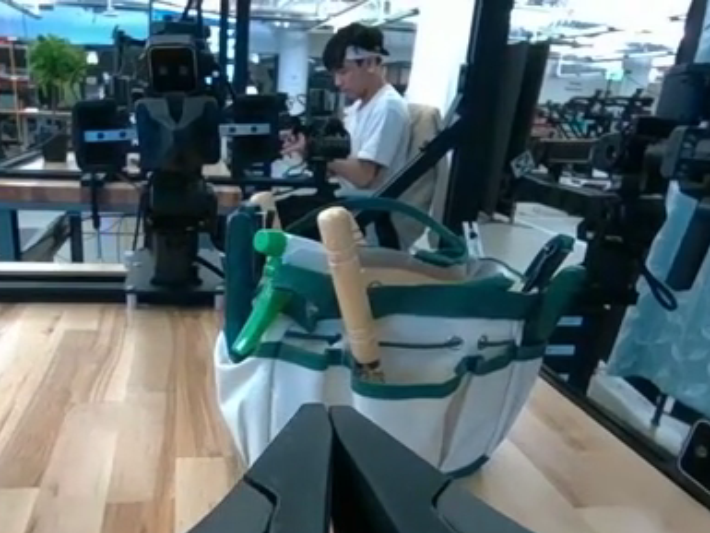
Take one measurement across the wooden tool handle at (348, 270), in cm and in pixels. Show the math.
True size ≈ 10.3 cm
Edges: (333, 210), (375, 376)
Size in the image = √((375 - 333)² + (376 - 210)²) = 171 px
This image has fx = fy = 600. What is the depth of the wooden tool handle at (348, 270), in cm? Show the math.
Depth = focal length · true size / size in the image = 600 · 10.3 / 171 = 36.1 cm
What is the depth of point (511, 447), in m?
0.469
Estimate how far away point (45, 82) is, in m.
1.995
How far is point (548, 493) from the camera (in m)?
0.416
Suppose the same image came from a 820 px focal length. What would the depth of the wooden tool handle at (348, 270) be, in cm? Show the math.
Depth = focal length · true size / size in the image = 820 · 10.3 / 171 = 49.4 cm
